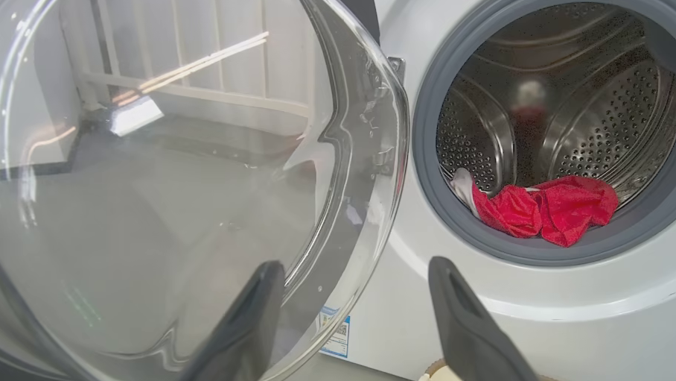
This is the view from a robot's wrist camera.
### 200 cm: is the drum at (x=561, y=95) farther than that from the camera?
nope

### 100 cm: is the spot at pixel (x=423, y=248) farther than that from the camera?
nope

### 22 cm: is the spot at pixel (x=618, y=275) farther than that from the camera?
yep

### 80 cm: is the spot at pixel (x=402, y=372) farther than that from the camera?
nope

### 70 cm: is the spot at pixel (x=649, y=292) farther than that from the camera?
nope

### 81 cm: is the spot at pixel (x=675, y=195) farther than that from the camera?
nope

